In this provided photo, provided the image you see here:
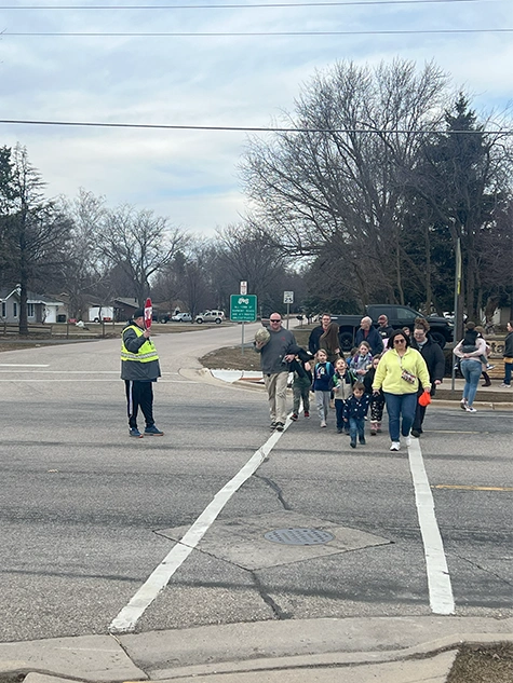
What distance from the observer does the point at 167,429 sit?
496 inches

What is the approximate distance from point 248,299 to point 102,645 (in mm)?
25691

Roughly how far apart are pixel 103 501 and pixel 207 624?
10.8 feet

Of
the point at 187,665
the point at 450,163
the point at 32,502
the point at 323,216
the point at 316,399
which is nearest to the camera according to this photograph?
the point at 187,665

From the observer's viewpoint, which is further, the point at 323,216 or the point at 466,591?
the point at 323,216

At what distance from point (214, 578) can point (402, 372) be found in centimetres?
575

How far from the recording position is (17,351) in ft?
106

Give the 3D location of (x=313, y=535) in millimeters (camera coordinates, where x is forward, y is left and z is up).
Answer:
(6598, -491, -1668)

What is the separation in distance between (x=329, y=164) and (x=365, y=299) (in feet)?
21.5

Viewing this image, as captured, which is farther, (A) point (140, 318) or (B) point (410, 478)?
(A) point (140, 318)

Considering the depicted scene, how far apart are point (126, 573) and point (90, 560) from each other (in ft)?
1.43

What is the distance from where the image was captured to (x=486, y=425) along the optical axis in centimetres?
1362

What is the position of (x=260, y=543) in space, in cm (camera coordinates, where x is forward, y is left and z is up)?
(636, -4, -167)

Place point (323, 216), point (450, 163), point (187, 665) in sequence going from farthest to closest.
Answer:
point (323, 216) → point (450, 163) → point (187, 665)

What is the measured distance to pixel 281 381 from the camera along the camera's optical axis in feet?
41.0

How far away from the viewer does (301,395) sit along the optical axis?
13.9m

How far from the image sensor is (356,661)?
4.20m

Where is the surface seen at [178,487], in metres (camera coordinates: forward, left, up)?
(8.38, 0.85, -1.59)

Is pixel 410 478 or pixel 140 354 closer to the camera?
pixel 410 478

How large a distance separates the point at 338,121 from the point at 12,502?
30978 mm

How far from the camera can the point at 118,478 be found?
28.9 feet

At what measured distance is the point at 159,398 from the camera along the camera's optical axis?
56.9ft

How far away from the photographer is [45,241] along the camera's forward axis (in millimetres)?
50250
